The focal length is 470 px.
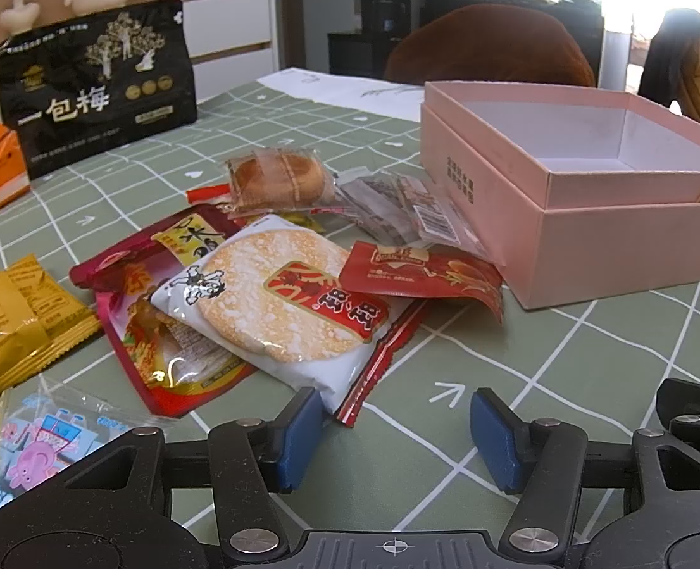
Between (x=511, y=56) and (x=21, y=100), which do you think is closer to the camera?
(x=21, y=100)

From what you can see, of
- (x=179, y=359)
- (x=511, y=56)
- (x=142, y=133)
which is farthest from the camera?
(x=511, y=56)

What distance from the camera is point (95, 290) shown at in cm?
21.7

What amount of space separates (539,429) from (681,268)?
17.8cm

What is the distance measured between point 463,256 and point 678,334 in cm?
11.4

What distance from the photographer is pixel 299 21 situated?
2894 mm

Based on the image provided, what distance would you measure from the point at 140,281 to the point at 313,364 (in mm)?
104

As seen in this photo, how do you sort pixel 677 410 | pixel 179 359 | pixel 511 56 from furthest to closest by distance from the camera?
pixel 511 56, pixel 179 359, pixel 677 410

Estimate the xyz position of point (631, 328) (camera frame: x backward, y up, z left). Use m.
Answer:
(-0.194, -0.020, -0.131)

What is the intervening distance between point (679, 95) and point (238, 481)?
6.927 feet

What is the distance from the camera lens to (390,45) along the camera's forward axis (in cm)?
214.2

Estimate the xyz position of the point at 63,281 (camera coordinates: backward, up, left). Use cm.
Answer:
(-25.6, 0.2, 17.8)

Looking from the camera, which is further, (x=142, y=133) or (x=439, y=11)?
(x=439, y=11)

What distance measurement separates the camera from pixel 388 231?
10.38 inches

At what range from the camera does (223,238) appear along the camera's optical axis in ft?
0.82

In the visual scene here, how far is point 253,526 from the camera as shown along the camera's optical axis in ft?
0.21

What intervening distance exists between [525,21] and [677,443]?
42.17 inches

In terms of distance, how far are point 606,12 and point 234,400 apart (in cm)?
212.6

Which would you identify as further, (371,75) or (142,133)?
(371,75)

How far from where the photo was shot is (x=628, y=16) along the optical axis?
165.0 centimetres

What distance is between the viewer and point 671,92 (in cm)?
149.5

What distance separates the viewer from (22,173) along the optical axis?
392mm

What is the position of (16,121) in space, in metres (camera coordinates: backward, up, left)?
(-0.403, 0.176, 0.370)
